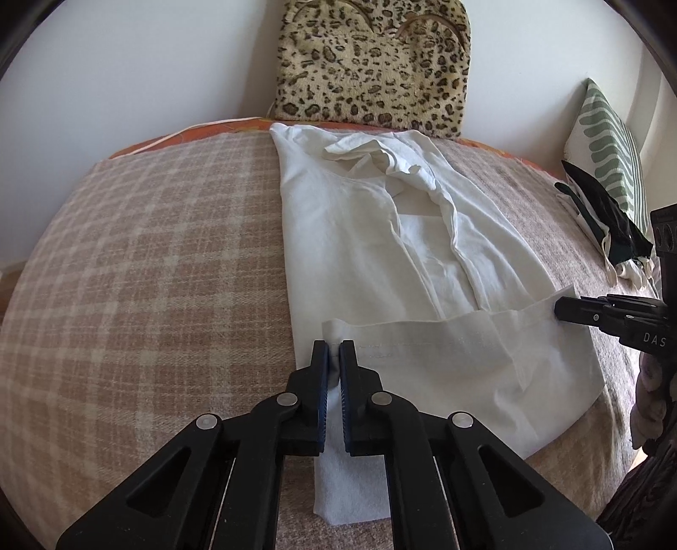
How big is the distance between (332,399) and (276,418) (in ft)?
0.160

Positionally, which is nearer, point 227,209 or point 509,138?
point 227,209

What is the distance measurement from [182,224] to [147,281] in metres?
0.062

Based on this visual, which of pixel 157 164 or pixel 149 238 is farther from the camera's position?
pixel 157 164

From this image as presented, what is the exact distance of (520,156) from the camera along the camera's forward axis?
58.4 cm

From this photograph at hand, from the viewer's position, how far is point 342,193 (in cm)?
21.2

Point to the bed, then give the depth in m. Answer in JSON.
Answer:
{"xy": [147, 275], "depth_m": 0.157}

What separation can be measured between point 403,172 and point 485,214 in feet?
0.298

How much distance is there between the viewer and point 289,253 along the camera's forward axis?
0.167 m

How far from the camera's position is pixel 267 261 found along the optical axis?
0.574 feet

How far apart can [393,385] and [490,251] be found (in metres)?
0.147

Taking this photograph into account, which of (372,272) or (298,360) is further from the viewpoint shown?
(372,272)

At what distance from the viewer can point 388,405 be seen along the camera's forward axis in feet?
0.234

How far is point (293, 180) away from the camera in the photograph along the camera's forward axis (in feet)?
0.719

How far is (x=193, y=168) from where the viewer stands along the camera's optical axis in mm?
257

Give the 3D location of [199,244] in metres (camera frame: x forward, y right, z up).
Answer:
(0.180, -0.103, 0.028)

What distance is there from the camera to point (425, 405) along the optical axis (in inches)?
4.43

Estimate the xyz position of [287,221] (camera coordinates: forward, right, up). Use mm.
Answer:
(185, -33, 43)
